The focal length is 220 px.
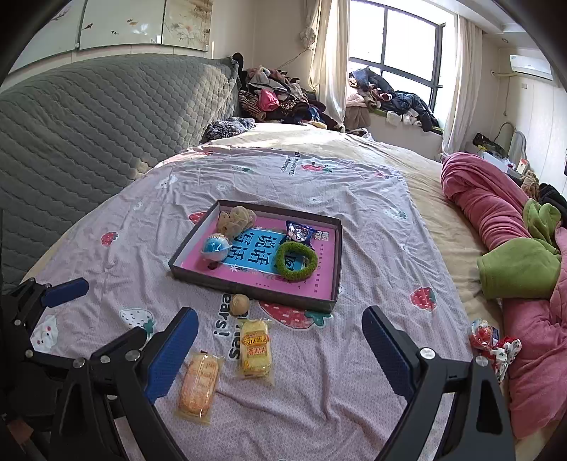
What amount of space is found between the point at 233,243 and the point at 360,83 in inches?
110.51

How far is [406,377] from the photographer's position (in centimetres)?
6.2

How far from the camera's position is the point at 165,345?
0.077 m

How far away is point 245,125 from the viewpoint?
1.286 meters

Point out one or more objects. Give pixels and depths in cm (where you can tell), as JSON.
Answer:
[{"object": "beige puff", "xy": [235, 217], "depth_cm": 44.8}, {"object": "dark tray", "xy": [333, 270], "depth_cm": 40.6}, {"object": "small red-white toy", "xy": [492, 340]}, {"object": "grey quilted headboard", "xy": [88, 117]}, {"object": "blue-white ball", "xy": [216, 245], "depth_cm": 37.2}, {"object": "green ring", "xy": [296, 261]}]

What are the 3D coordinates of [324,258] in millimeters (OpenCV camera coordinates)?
(86, 21, 430)

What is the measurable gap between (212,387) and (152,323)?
0.155 m

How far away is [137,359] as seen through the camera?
0.208 feet

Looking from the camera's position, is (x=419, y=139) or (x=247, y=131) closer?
(x=247, y=131)

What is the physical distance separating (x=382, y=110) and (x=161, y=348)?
117.88 inches

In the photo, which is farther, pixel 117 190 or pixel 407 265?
pixel 117 190

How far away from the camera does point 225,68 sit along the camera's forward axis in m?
1.218

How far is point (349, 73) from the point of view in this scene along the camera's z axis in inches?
80.99

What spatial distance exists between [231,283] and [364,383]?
255mm

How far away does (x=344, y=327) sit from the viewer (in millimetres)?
319

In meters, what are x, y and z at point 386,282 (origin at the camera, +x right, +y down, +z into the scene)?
(0.202, 0.066, 0.382)

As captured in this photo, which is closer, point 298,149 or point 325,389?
point 325,389

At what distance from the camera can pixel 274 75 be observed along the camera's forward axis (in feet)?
5.232
